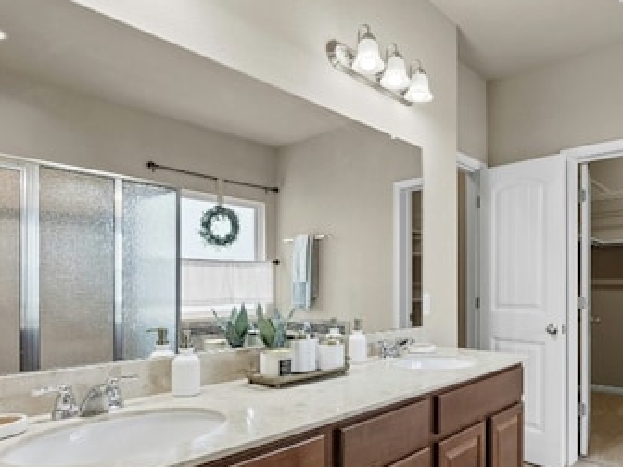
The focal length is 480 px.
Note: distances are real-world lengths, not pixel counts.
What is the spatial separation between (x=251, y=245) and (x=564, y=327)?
2111 millimetres

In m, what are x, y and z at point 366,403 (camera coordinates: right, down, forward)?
(0.16, 0.49, 1.32)

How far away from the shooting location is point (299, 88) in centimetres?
196

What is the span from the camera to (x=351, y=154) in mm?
2170

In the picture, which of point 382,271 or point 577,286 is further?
point 577,286

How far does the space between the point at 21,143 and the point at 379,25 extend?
165 cm

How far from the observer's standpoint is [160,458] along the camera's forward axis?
3.04 feet

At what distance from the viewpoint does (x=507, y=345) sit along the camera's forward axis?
119 inches

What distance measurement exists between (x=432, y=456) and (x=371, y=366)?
1.69 ft

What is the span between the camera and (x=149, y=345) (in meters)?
1.51

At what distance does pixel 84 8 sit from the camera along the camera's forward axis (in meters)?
1.46

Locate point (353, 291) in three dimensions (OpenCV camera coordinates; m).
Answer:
(0.20, 0.27, 2.11)

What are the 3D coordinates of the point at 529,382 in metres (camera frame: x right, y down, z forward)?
(1.43, 0.98, 2.89)

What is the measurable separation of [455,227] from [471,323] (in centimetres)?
92

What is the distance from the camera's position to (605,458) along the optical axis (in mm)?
2870

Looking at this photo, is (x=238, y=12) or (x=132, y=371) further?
(x=238, y=12)

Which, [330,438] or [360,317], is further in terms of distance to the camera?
[360,317]

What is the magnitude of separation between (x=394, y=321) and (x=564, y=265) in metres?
1.30

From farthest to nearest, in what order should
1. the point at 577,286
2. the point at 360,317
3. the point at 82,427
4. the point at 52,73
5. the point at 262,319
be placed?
the point at 577,286, the point at 360,317, the point at 262,319, the point at 52,73, the point at 82,427

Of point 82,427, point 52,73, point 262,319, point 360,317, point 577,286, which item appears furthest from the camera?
point 577,286

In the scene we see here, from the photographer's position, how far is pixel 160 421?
1.30m

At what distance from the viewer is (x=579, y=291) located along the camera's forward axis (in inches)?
114

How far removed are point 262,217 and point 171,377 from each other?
638 millimetres
